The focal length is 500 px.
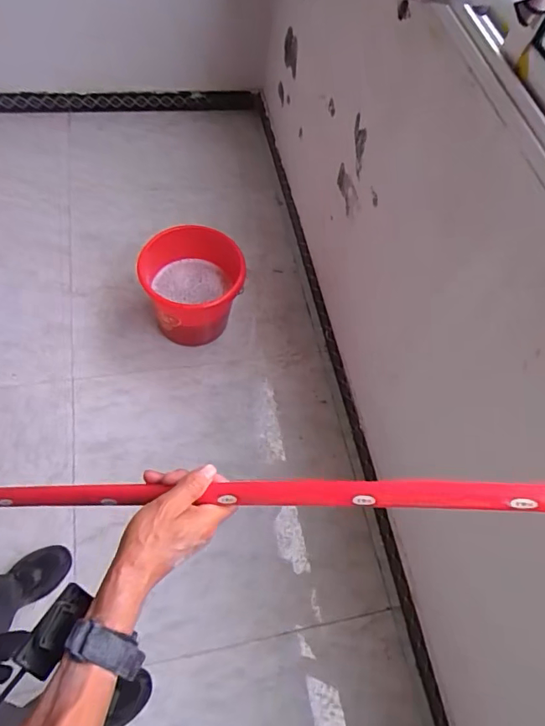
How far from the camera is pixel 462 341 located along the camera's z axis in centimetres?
104.6

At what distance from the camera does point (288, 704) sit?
1.198m

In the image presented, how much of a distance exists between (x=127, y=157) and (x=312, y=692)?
189.5 cm

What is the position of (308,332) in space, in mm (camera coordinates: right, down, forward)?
(127, -106, 1727)

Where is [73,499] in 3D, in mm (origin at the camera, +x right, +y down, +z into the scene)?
(-205, 140, 511)

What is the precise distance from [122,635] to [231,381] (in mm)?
1235

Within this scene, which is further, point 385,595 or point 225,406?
point 225,406

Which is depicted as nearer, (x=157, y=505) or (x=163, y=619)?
(x=157, y=505)

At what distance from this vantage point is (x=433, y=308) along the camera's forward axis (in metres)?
1.203

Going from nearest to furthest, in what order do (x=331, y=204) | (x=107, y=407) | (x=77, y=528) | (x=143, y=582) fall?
(x=143, y=582) < (x=77, y=528) < (x=107, y=407) < (x=331, y=204)

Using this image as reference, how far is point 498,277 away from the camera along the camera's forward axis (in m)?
0.916

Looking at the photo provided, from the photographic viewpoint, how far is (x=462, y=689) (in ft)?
3.832

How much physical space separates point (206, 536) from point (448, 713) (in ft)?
3.616

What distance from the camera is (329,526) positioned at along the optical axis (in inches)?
56.45

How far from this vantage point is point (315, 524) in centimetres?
144.5

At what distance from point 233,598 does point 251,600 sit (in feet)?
0.155

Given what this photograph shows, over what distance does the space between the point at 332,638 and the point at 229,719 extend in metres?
0.311

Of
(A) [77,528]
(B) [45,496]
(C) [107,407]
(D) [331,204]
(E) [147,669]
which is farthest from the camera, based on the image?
(D) [331,204]

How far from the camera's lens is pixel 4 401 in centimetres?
146.8

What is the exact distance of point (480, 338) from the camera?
0.996 meters

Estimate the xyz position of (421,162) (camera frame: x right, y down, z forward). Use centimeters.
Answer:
(33.8, -45.6, 112.8)

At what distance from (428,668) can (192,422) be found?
35.41 inches

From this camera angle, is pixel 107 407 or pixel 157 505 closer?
pixel 157 505
